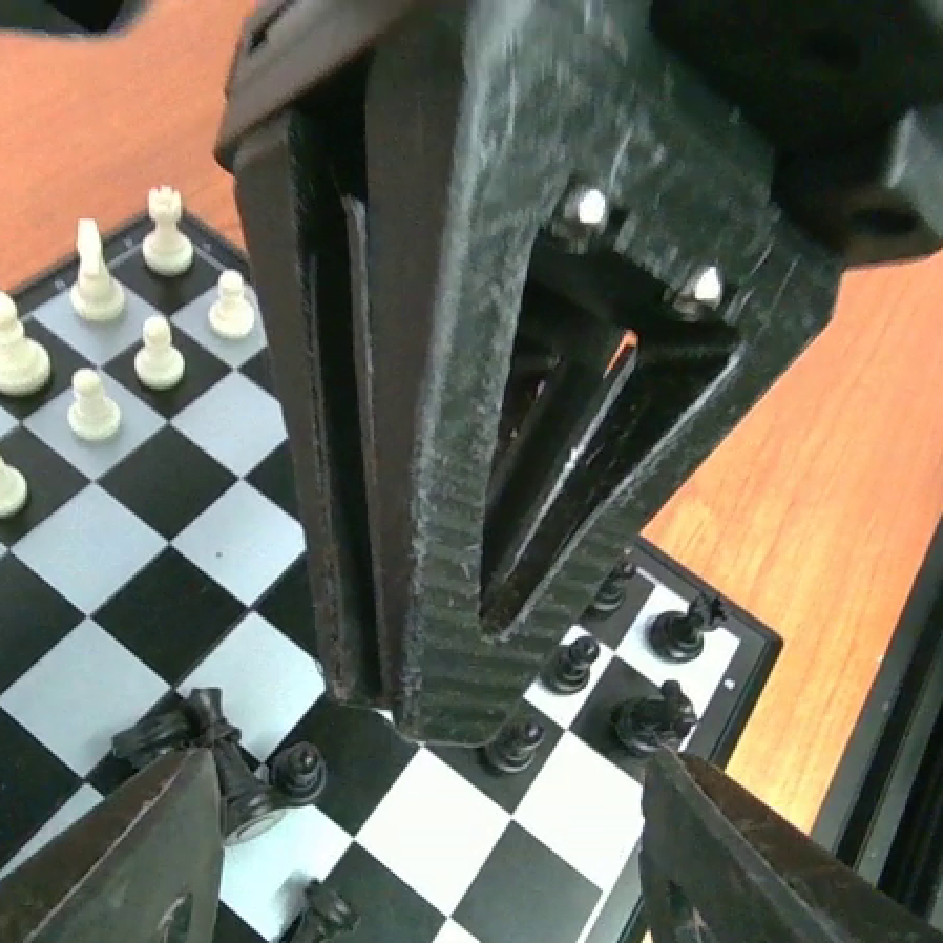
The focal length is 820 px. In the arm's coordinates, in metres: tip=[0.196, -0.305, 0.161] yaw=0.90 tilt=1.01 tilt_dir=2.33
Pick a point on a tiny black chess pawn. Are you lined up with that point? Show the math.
Tiny black chess pawn: at (324, 918)
Where the gripper would land if it went straight down: (317, 915)
Offset right in the picture ≈ 0.002 m
Offset up in the picture ≈ -0.001 m
Picture right, in the arm's axes = (cos(yaw), sin(yaw)) = (cos(0.90), sin(0.90)) = (0.622, 0.783)
Picture up, in the arm's axes = (-sin(yaw), cos(yaw)) = (-0.783, 0.622)
Move = offset right × picture right + offset up × picture up = 0.002 × (0.622, 0.783) + (-0.001) × (-0.783, 0.622) = (0.002, 0.001) m
Target = tip + move = (0.196, -0.305) + (0.002, 0.001) = (0.198, -0.304) m
Length of the move = √(0.002² + 0.001²) = 0.002 m
Lined up (within 0.02 m)? 0.002 < 0.02, so yes
